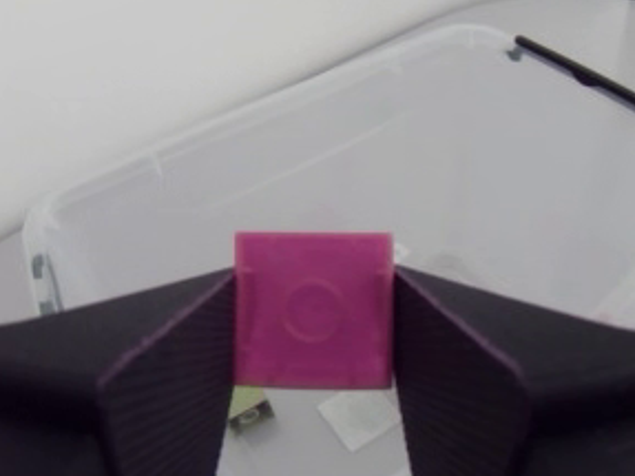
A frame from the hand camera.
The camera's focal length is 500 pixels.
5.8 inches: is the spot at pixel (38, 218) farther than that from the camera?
Yes.
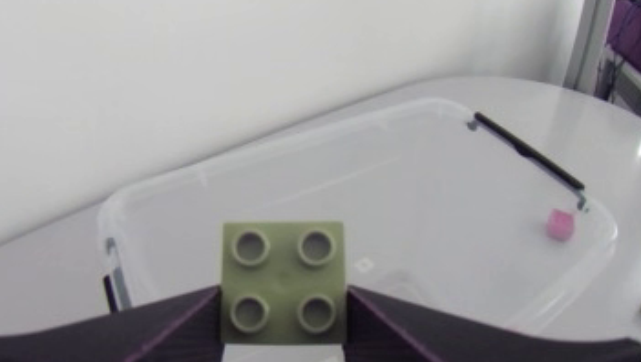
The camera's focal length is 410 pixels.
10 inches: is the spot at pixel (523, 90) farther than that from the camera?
Yes.
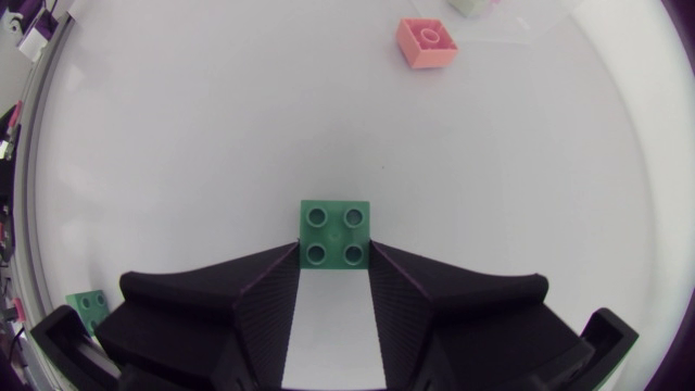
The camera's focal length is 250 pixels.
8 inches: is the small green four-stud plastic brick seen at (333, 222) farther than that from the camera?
No.
